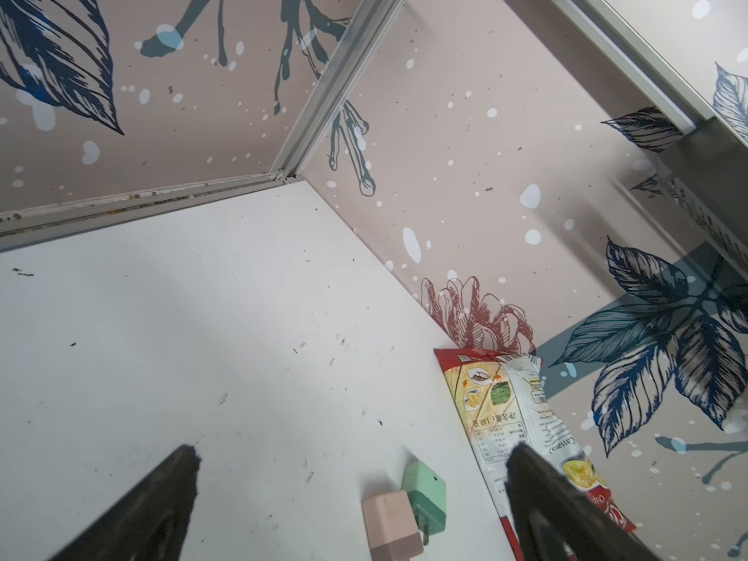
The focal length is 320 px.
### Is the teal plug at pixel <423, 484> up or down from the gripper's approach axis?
down

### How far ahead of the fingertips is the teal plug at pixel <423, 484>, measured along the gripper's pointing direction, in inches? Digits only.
5.3

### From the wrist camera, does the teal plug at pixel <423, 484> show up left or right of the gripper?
right

